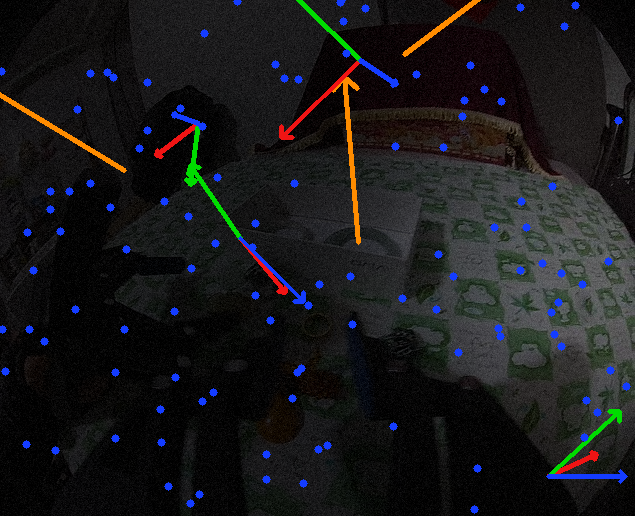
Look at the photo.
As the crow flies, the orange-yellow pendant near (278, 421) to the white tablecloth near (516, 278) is 224 mm.
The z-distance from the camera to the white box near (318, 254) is 189 mm.
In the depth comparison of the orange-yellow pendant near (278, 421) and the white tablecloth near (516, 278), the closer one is the orange-yellow pendant.
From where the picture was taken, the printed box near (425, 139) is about 457 mm away.
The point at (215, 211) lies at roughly 365 mm from the camera.
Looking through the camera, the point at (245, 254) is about 242 mm away.
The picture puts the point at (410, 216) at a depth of 228 mm.
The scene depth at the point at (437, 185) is 318 mm.
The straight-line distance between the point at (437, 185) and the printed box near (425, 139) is 221 mm.
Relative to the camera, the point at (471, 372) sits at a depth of 122 mm.
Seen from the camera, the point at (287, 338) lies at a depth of 172 mm.
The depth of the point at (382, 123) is 483 mm.
